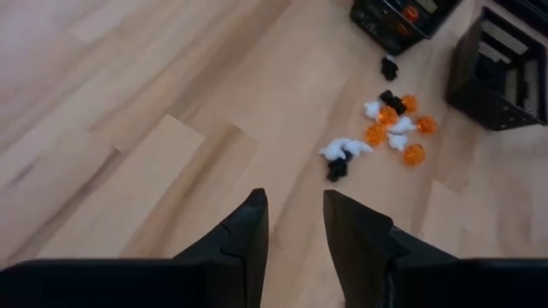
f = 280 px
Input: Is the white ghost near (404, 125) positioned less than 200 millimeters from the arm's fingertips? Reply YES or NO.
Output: NO.
